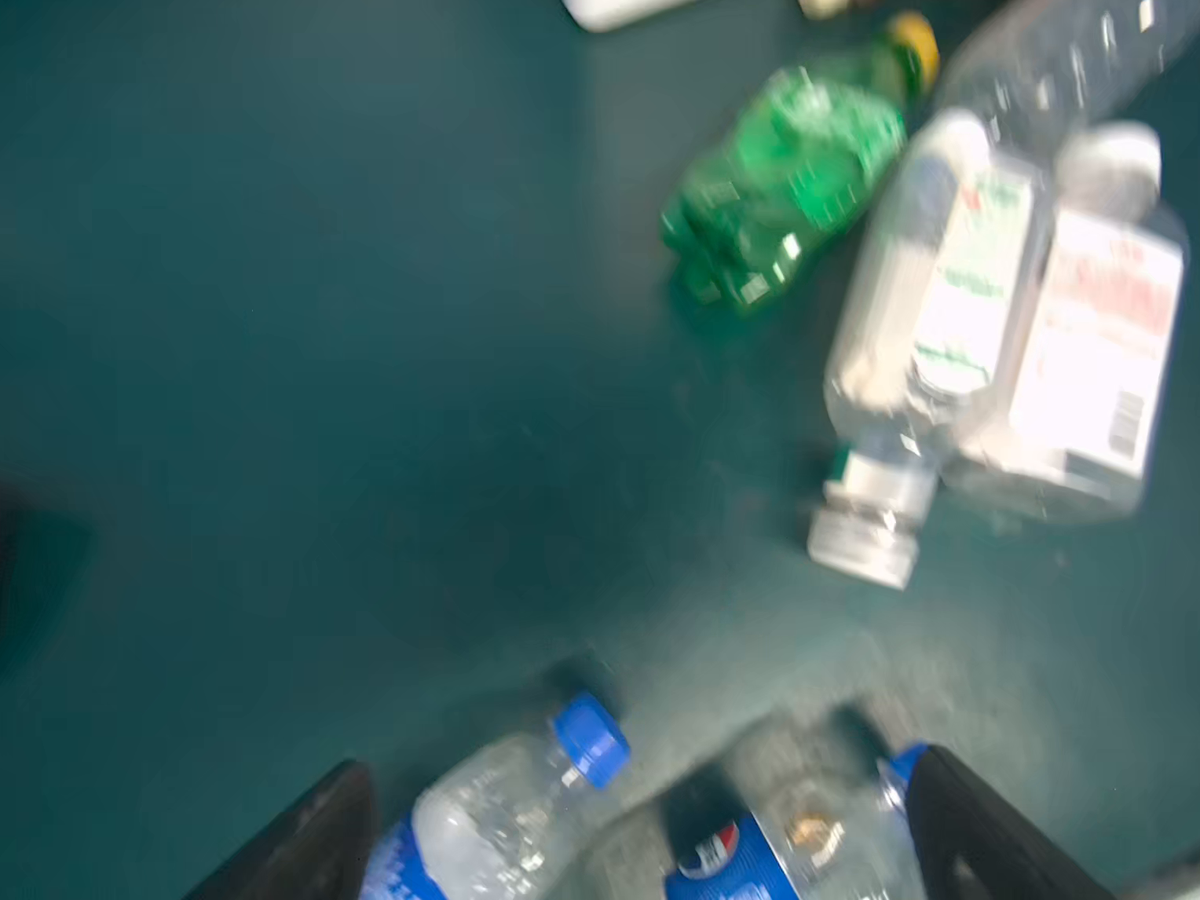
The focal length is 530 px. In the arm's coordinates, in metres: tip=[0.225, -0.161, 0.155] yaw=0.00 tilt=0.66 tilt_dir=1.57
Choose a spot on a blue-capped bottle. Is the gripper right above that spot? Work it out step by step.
Blue-capped bottle: pixel (495, 829)
Spot straight below the gripper: (629, 656)
Gap right in the image ≈ -0.046 m
Gap up in the image ≈ -0.047 m
Image right, in the arm's axes = (cos(yaw), sin(yaw)) = (cos(0.00), sin(0.00)) = (1.000, 0.000)
Image up, in the arm's axes = (-sin(yaw), cos(yaw)) = (0.000, 1.000)
Move = gap right × image right + gap up × image up = -0.046 × (1.000, 0.000) + (-0.047) × (0.000, 1.000) = (-0.046, -0.047) m
Goal = tip + move = (0.225, -0.161) + (-0.046, -0.047) = (0.179, -0.208) m
Distance to move = √((-0.046)² + (-0.047)²) = 0.066 m
Lined up (within 0.02 m)? 0.066 ≥ 0.02, so no
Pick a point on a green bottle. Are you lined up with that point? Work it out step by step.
Green bottle: pixel (783, 184)
Spot straight below the gripper: (629, 656)
Gap right in the image ≈ 0.066 m
Gap up in the image ≈ 0.184 m
Image right, in the arm's axes = (cos(yaw), sin(yaw)) = (cos(0.00), sin(0.00)) = (1.000, 0.000)
Image up, in the arm's axes = (-sin(yaw), cos(yaw)) = (0.000, 1.000)
Move = gap right × image right + gap up × image up = 0.066 × (1.000, 0.000) + 0.184 × (0.000, 1.000) = (0.066, 0.184) m
Goal = tip + move = (0.225, -0.161) + (0.066, 0.184) = (0.291, 0.023) m
Distance to move = √(0.066² + 0.184²) = 0.195 m
Lined up (within 0.02 m)? 0.195 ≥ 0.02, so no
